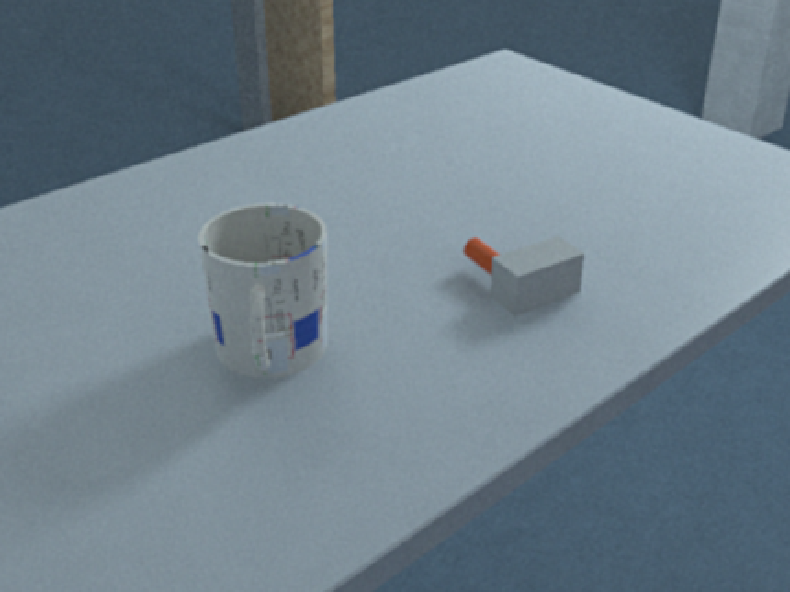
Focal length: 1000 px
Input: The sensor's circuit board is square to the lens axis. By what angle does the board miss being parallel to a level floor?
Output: about 57 deg
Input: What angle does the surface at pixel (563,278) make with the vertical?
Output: about 0 deg
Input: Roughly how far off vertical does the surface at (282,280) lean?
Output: about 1 deg
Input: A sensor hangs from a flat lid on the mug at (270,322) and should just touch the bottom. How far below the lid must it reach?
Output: about 10.5 cm
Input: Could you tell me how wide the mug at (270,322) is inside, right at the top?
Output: about 9.0 cm
